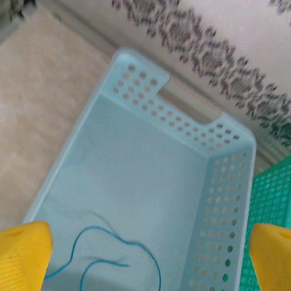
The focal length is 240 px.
To center on the blue basket located at [219, 200], the arm must translate right.
To be level with the blue basket located at [219, 200], the gripper must still advance 7.1 inches.
